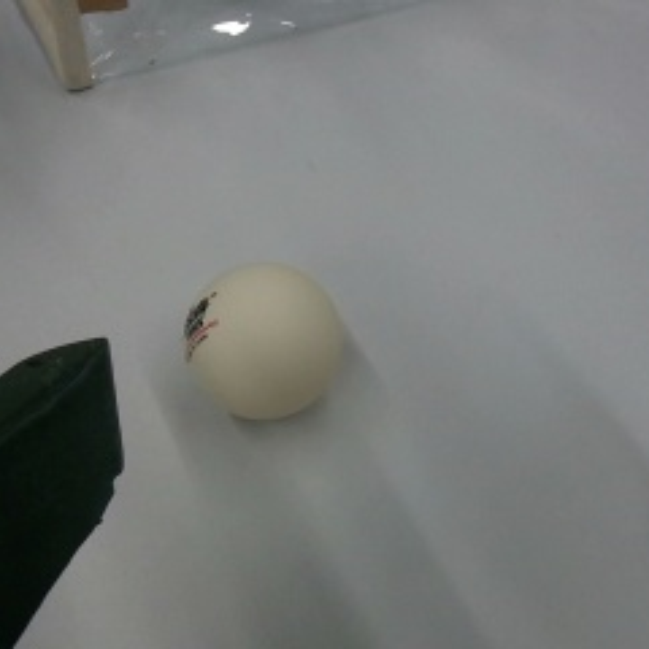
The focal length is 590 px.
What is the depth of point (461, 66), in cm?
25.0
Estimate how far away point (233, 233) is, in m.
0.193
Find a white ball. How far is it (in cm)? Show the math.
Pixel: (263, 333)
Opposite edges: (209, 285), (320, 396)
Span in pixels = √((320 - 209)² + (396 - 285)²) = 157 px
True span ≈ 3.8 cm
Depth = focal length × true span / span in pixels = 590 × 3.8 / 157 = 14.3 cm
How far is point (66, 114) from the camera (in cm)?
21.7
